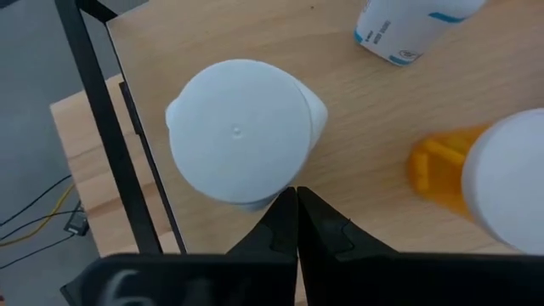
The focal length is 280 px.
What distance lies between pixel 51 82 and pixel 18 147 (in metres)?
0.36

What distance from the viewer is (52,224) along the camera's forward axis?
1250 mm

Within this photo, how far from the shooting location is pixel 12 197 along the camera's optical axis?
132.5 centimetres

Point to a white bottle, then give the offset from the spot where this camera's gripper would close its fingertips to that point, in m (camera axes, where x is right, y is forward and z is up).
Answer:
[399, 31], offset (0.041, 0.001, 0.070)

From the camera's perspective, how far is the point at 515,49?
142mm

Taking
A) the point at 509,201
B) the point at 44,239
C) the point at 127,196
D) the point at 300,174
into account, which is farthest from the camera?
the point at 44,239

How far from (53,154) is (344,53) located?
1.57 metres

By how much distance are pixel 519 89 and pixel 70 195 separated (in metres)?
1.55

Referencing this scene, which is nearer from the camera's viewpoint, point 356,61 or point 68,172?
point 356,61

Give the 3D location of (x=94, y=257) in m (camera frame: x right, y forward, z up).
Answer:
(-0.804, 1.221, -0.460)

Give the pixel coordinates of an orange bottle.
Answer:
(442, 170)

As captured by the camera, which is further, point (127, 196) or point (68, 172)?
point (68, 172)

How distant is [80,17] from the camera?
13.9 cm

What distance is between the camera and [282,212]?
3.20 inches

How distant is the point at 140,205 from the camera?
0.454 feet

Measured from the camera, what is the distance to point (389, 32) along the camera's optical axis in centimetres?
11.5

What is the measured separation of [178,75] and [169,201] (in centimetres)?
7.8

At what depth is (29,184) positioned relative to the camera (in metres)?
1.31

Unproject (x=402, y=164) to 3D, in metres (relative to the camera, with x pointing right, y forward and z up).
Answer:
(0.071, 0.151, -0.005)
